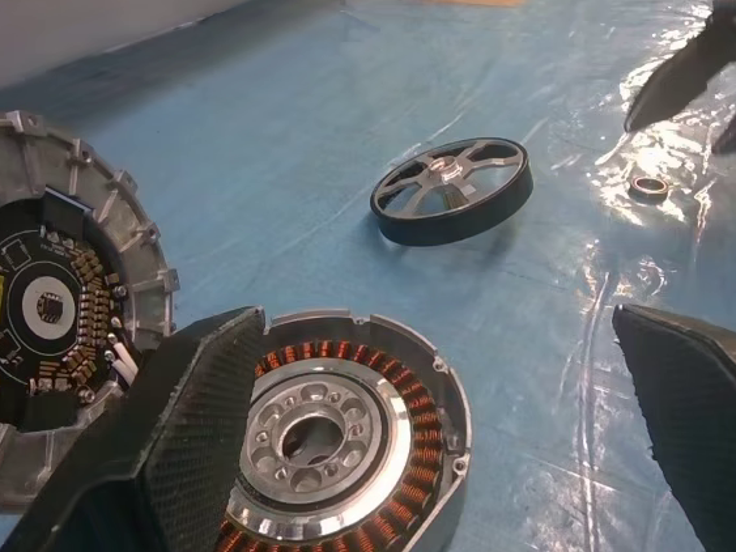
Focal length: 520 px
**Question:** Tell me how far into the scene point (x=204, y=250) sits, measured from the camera.
**Answer:** 28.0 centimeters

**Question:** Which one is closer to the lens, point (x=101, y=309) or point (x=221, y=347), in this image?
**Answer:** Point (x=221, y=347)

**Question:** What's the as-the-crow-flies distance from point (x=649, y=169) to point (x=101, y=309)?
**Answer:** 29.2 centimeters

